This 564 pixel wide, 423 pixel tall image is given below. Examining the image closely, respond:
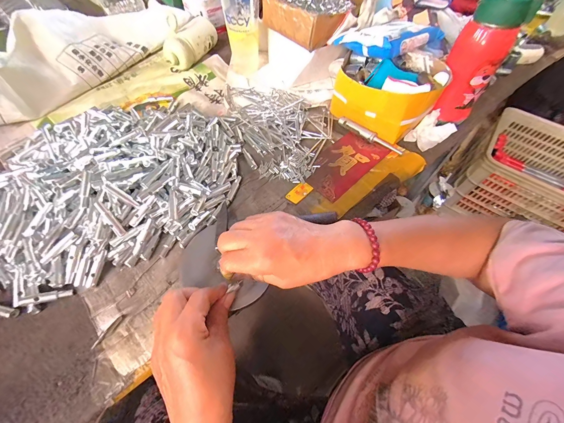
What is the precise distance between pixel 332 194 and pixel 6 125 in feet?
2.159

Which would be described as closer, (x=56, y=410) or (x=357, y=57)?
(x=56, y=410)

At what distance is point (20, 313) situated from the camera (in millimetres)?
313

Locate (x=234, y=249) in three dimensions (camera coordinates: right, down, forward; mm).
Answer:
(-50, 41, 260)

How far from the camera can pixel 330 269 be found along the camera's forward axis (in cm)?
25.9

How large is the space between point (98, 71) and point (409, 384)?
793mm

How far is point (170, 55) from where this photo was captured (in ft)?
1.838

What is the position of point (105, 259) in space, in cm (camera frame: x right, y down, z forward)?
(-24.2, 6.6, 33.7)

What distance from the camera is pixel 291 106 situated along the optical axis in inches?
19.36

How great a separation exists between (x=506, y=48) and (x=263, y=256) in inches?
19.39

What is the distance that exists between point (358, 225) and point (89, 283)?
13.88 inches

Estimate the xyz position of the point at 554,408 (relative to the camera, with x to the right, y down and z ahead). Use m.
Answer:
(0.198, 0.143, 0.177)

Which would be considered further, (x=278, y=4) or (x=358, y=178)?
(x=278, y=4)

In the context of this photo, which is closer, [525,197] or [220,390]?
[220,390]

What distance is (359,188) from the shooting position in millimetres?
405

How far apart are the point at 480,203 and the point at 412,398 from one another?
994mm

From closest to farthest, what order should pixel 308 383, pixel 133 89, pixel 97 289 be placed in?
pixel 97 289 → pixel 133 89 → pixel 308 383

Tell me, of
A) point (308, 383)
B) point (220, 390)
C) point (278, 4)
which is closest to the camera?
point (220, 390)

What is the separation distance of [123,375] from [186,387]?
113 mm

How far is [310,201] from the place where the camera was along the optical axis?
397mm

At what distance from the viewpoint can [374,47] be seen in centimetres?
41.1

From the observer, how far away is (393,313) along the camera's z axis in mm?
425

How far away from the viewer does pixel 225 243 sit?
26.6 cm
